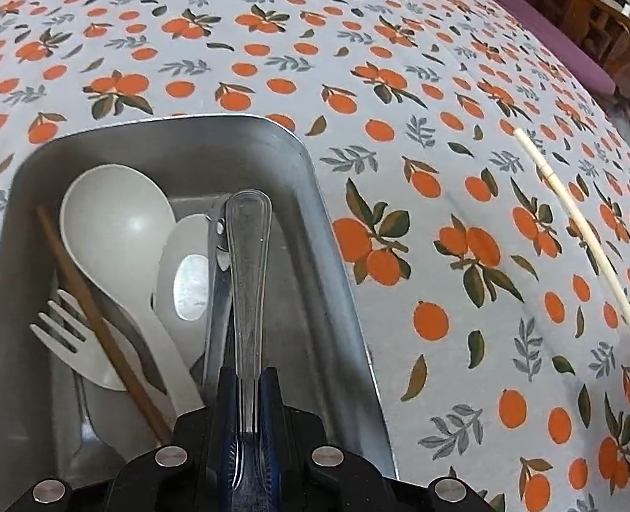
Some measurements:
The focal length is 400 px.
As far as I can tell, the spot at pixel x=53, y=415 is 0.127 m from the camera.
The spot at pixel x=137, y=235 has a depth from the camera of 0.159 m.
The spot at pixel x=130, y=326 lies at a distance from the spot at pixel x=53, y=415 of about 0.052 m.
